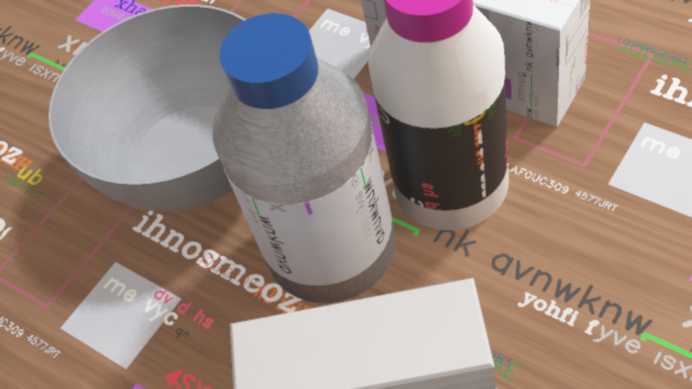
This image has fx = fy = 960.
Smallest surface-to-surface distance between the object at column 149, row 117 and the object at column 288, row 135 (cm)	0.7 cm
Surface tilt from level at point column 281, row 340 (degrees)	0 degrees
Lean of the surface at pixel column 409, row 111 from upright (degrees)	0 degrees
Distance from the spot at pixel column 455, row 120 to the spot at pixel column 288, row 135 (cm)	6.4 cm
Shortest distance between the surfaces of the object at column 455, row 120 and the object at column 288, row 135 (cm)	0.6 cm
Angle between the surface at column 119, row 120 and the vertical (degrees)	36 degrees
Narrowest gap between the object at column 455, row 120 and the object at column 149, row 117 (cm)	4.6 cm
